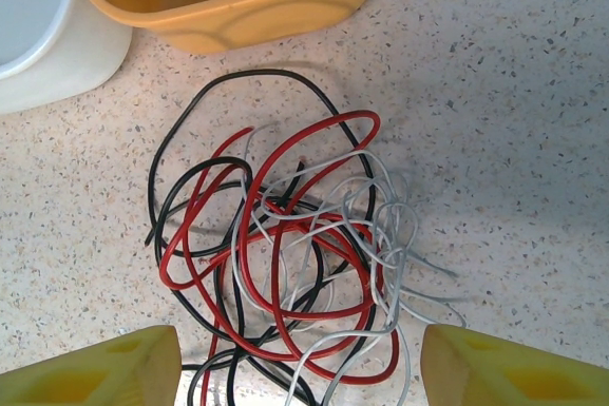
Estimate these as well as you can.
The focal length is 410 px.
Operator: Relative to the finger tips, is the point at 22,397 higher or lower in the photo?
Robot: The point at 22,397 is lower in the photo.
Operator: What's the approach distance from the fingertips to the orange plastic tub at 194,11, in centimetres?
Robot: 13.7 centimetres in the pointing direction.
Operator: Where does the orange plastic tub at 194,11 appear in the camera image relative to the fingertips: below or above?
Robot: The orange plastic tub at 194,11 appears above the fingertips in the camera image.
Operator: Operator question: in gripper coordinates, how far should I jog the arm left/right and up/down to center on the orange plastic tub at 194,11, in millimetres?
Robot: It's 47 millimetres to the left and 64 millimetres up.
